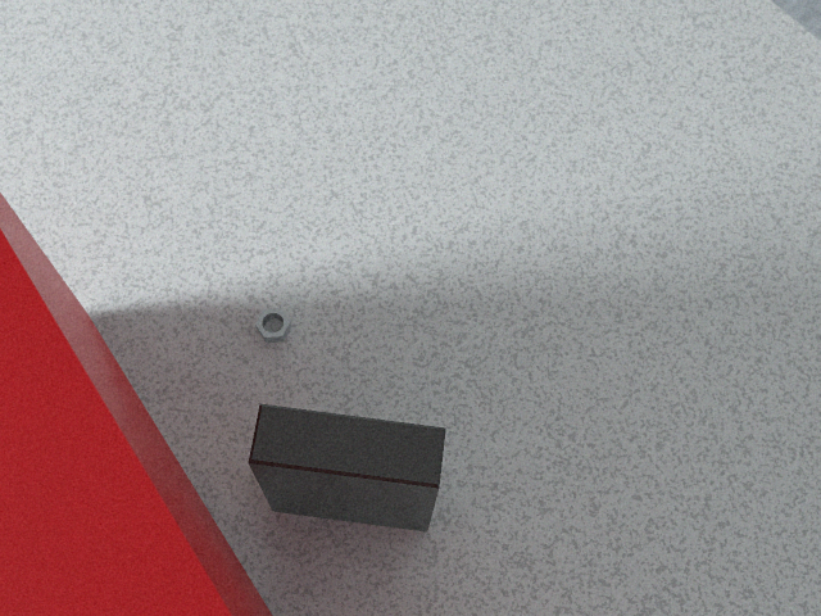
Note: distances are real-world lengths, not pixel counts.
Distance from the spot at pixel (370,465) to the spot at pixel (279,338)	8 centimetres
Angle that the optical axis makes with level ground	67 deg
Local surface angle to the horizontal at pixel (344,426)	0 deg
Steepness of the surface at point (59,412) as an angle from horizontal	0 deg
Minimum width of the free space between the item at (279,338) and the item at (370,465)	4 centimetres
